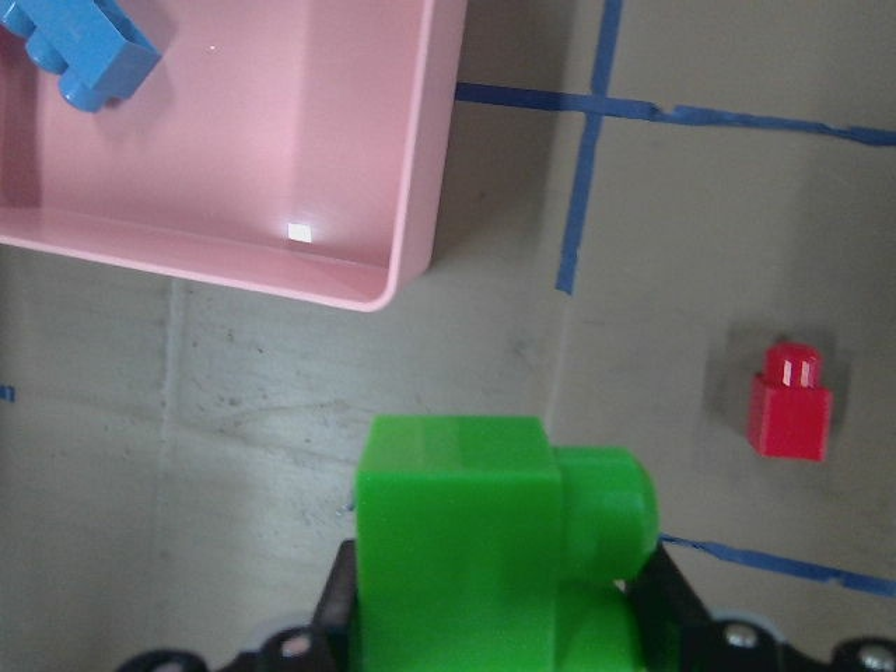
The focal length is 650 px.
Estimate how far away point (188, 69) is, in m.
0.40
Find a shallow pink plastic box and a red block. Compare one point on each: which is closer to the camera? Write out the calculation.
Shallow pink plastic box: pixel (272, 161), depth ≈ 39.9 cm
Red block: pixel (791, 405), depth ≈ 33.3 cm
Compare the depths: 33.3 < 39.9
Closer: red block
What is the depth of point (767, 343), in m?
0.36
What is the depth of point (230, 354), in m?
0.43
